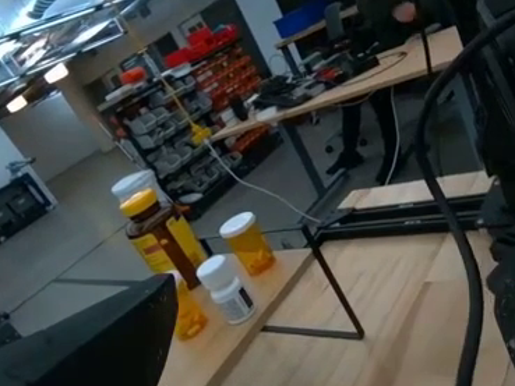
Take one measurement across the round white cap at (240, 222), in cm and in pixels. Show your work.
True size ≈ 4.6 cm
Opposite edges: (220, 233), (255, 216)
Apparent size = sqrt((255 - 220)^2 + (233 - 216)^2) = 39 px
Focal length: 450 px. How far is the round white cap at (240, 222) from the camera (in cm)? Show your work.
Distance = focal length * true size / apparent size = 450 * 4.6 / 39 = 53.1 cm
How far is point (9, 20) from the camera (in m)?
4.925
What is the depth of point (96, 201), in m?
5.088
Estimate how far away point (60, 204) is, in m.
5.211
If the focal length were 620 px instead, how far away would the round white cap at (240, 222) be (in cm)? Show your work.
Distance = focal length * true size / apparent size = 620 * 4.6 / 39 = 73.1 cm
